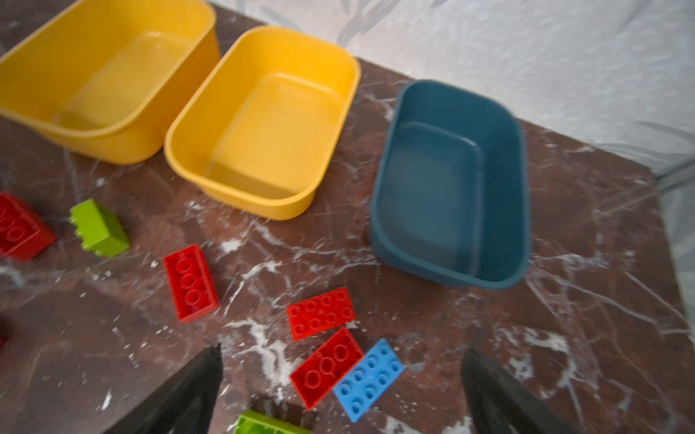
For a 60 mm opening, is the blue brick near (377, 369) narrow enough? yes
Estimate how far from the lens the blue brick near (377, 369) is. Depth: 230 mm.
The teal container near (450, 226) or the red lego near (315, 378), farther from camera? The teal container is further.
